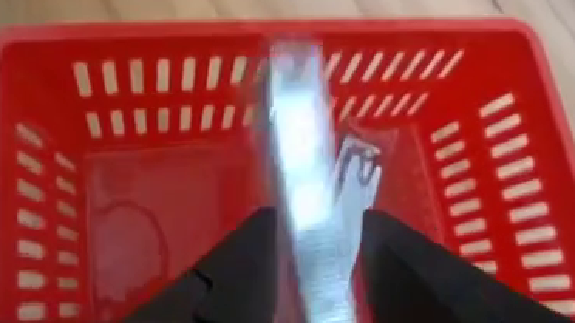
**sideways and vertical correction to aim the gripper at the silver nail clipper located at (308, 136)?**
4 millimetres left; 14 millimetres up

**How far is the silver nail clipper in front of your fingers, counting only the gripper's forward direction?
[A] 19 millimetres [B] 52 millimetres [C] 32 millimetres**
[A]

